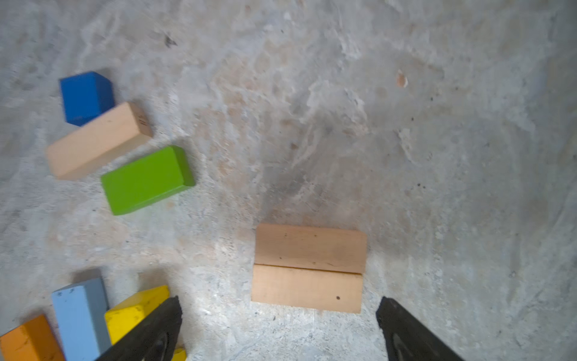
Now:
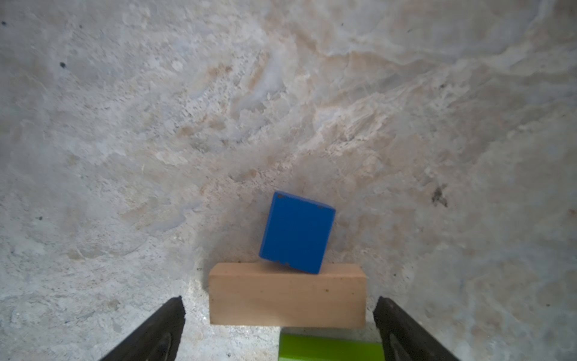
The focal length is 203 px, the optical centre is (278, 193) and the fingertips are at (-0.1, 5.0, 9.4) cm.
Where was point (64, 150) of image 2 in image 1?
out of view
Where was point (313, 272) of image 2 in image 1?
[98, 115]
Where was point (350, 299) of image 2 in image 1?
[124, 119]
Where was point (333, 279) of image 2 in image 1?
[110, 113]
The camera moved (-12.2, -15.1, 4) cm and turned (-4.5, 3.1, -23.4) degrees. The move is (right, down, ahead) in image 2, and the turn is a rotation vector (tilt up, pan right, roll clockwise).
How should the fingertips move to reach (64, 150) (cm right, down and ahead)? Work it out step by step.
Match in image 1: out of view, so can't triangulate
Depth ≈ 11.2 cm
Right of the camera = (x - centre x) × depth / focal length = (64 - 278) × 11.2 / 203 = -11.8 cm
Down from the camera = (y - centre y) × depth / focal length = (150 - 193) × 11.2 / 203 = -2.4 cm
Offset = (right, down, depth) - fingertips = (-11.8, -2.4, 11.2) - (-0.1, 5.0, 9.4) = (-11.7, -7.4, 1.8) cm
Between the fingers? no
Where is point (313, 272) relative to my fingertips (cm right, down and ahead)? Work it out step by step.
Match in image 1: (98, 115)
Lens distortion: small
Corrected for the turn = (98, 115) rotated by (4.5, -3.1, 23.4) degrees = (123, 17)
Disparity in y = 17 - 272 = -255 px
Pixels from centre = 17 - 193 = -176 px
Depth = (focal length × move down - pixels from centre × move ahead) / disparity = (203 × (-15.1) - (-176) × 4) / (-255) = (-3065.3 - (-704)) / (-255) = -2361.3 / (-255) = 9.3 cm
Right of the camera ≈ 1.6 cm
Down from the camera ≈ 3.4 cm
Offset = (right, down, depth) - fingertips = (1.6, 3.4, 9.3) - (-0.1, 5.0, 9.4) = (1.7, -1.6, -0.1) cm
Between the fingers? maybe
